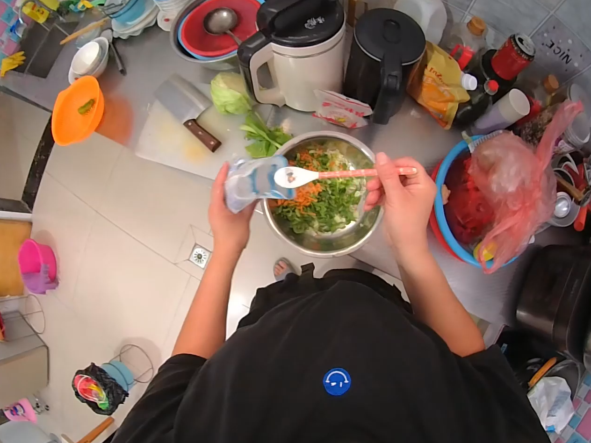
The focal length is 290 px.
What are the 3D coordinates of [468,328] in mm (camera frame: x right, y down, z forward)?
(235, 144, 317)

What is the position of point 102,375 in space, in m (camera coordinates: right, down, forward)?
(-1.013, 0.814, 1.096)

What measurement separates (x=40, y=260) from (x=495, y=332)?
2.540 meters

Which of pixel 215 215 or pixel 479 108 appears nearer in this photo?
pixel 215 215

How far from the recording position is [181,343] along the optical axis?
1.281 ft

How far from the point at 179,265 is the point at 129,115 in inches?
36.58

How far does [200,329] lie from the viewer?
40.2cm

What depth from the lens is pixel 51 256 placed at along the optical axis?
1.593m

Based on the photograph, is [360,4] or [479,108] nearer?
[360,4]

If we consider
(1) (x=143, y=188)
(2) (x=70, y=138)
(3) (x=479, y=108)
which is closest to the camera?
(3) (x=479, y=108)

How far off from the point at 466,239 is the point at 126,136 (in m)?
0.978

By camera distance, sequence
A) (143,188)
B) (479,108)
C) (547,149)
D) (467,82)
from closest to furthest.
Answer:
(547,149) < (467,82) < (479,108) < (143,188)

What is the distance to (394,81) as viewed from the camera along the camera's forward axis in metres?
0.406

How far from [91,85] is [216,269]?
0.817m

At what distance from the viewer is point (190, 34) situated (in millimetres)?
639

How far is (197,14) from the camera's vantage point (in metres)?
0.633

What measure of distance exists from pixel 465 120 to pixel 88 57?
1.172 m

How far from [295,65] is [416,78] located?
0.296 metres

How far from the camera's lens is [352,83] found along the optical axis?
1.882 ft

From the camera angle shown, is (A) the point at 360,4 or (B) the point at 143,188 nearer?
(A) the point at 360,4

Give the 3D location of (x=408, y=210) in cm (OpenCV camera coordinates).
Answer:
(12.7, -1.3, 30.6)

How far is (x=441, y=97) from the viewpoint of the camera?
55.9 cm

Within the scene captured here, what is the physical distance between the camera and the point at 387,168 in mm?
315
